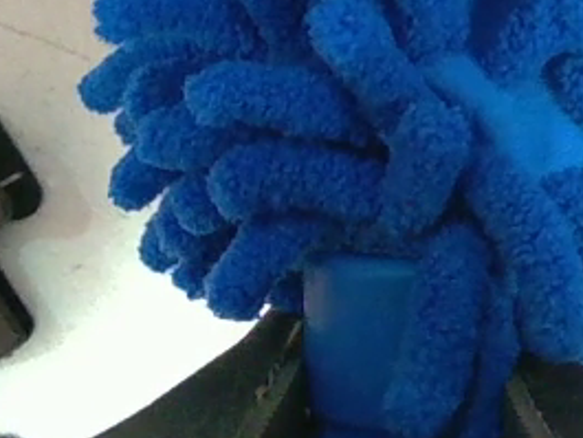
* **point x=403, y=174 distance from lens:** 0.095 m
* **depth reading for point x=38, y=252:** 0.276 m
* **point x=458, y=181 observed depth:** 0.099 m
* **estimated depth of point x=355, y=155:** 0.102 m
